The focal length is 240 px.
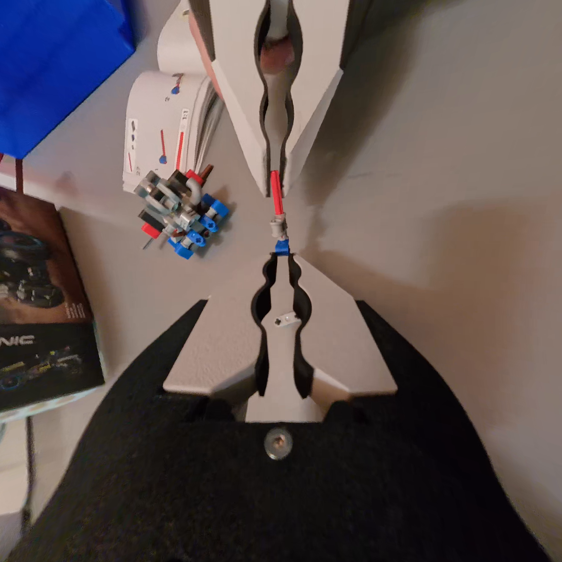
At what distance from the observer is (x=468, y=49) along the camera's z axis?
15.5 centimetres

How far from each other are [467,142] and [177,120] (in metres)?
0.24

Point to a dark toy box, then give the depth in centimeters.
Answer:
[39,304], 22.7 centimeters

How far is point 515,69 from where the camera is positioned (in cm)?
14.4

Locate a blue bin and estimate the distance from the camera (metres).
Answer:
(54, 61), 0.278 metres

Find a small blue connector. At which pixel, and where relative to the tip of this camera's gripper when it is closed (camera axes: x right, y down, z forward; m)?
(282, 247), offset (0.001, -0.006, -0.013)

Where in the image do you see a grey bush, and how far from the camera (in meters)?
(278, 226), 0.134 meters

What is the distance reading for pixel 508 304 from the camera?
133mm

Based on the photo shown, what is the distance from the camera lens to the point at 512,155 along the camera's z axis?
140mm

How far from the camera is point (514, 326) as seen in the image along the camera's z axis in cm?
13.0

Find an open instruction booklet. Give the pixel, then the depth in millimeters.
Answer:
(158,127), 234 millimeters

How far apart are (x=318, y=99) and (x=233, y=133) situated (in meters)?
0.14

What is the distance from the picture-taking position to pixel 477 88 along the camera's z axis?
0.494ft

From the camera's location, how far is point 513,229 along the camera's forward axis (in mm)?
135

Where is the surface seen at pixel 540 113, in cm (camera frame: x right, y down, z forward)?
(15.1, -9.8, 13.7)

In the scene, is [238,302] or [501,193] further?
[501,193]

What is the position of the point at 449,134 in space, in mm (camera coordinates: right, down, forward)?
(110, -95, 154)

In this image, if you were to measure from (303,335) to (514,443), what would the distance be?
14.1 cm

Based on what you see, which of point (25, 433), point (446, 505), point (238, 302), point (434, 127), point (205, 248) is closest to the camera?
point (446, 505)

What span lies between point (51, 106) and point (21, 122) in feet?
0.17

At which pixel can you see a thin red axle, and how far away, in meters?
(277,194), 0.133 meters

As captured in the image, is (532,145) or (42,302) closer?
(532,145)

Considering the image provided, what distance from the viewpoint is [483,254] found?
5.50 inches
